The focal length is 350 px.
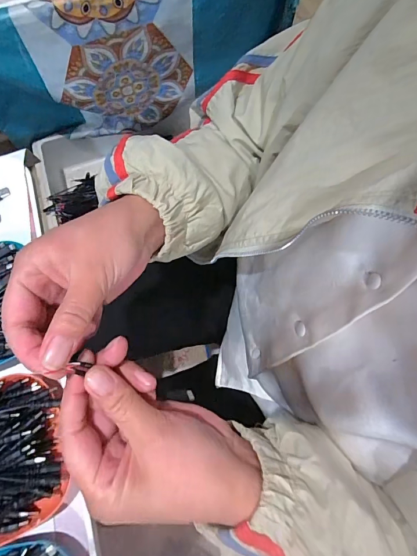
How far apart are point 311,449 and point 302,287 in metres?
0.11

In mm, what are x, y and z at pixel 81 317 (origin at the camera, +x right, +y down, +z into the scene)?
(-75, 22, 205)

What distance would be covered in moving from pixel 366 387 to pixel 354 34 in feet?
0.75

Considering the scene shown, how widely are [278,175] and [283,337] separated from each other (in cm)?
13.4

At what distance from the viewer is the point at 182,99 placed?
81.6 centimetres

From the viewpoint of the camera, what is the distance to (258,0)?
636 mm

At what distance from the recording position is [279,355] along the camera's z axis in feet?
1.04

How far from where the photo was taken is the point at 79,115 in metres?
0.82

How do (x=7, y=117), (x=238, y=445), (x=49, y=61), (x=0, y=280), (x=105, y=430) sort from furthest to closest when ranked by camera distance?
(x=7, y=117)
(x=49, y=61)
(x=0, y=280)
(x=238, y=445)
(x=105, y=430)

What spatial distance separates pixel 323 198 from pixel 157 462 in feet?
0.61

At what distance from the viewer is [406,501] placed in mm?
234

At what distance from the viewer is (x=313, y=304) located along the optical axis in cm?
28.3

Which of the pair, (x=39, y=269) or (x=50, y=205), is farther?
(x=50, y=205)

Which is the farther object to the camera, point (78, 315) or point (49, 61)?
point (49, 61)

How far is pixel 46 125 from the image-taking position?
80.8cm

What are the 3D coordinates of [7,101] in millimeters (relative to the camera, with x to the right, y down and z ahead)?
(-433, -379, 673)

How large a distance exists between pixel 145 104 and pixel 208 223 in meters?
0.65

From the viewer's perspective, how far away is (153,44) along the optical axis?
2.160 feet

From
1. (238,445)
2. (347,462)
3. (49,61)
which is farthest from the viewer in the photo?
(49,61)

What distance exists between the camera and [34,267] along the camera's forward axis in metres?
0.21

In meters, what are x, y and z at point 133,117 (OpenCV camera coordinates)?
(-0.190, -0.403, 0.820)

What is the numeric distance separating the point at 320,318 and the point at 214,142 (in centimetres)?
17.9

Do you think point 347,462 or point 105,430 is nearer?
point 105,430
